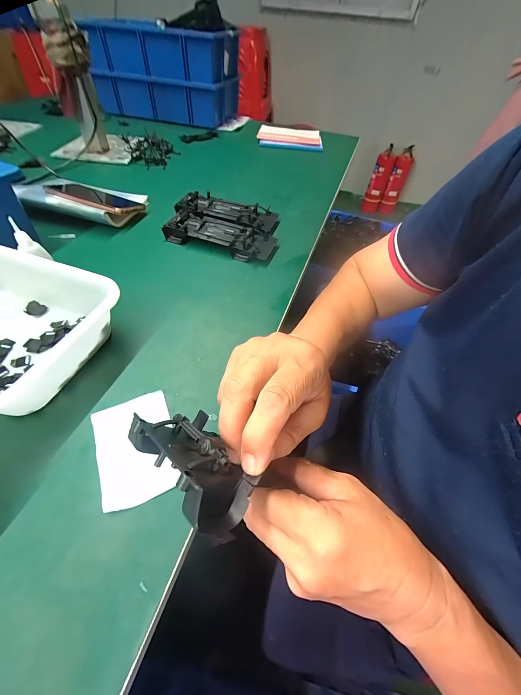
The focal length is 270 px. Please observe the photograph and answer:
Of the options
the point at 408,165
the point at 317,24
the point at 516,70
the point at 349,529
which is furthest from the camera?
the point at 408,165

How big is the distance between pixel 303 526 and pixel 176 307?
1.053ft

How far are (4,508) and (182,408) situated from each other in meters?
0.158

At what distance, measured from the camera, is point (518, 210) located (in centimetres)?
17.8

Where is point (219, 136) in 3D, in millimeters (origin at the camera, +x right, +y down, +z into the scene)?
(-135, -700, 904)

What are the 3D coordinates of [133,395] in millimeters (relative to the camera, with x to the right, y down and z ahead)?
(-137, 52, 292)

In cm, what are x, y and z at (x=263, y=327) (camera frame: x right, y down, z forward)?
(0.4, -2.8, 37.6)

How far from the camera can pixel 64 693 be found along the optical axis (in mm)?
170

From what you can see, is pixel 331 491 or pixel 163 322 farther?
pixel 163 322

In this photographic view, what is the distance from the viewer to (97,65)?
2.768 ft

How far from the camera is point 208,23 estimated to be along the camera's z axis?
0.816 meters

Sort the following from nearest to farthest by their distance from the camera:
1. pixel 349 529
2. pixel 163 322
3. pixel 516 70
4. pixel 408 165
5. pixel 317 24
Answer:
pixel 349 529
pixel 163 322
pixel 516 70
pixel 317 24
pixel 408 165

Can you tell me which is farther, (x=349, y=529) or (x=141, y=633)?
(x=141, y=633)

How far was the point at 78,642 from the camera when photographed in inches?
7.23

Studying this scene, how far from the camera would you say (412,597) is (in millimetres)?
148

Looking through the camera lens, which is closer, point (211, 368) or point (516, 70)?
point (211, 368)

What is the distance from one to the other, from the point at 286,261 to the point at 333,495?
37.7cm

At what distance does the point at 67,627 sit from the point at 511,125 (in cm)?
149.0

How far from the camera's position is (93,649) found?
18.2 cm

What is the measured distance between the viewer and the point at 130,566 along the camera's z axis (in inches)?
8.22

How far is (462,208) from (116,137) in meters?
0.917

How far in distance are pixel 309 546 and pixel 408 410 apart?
0.155m

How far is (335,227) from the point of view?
1427 mm
